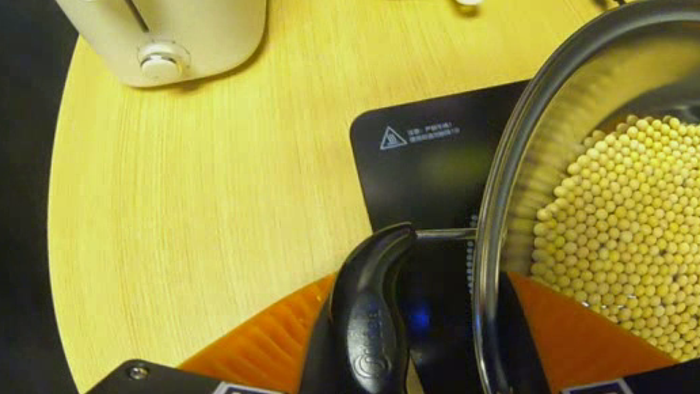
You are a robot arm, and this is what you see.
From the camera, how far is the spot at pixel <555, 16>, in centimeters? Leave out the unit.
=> 27.6
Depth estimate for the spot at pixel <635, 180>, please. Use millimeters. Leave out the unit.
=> 168
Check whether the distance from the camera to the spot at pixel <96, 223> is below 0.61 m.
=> yes
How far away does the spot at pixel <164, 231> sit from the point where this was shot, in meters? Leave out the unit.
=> 0.247
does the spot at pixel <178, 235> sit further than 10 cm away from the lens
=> yes
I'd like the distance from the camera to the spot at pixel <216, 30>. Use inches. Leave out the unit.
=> 9.2
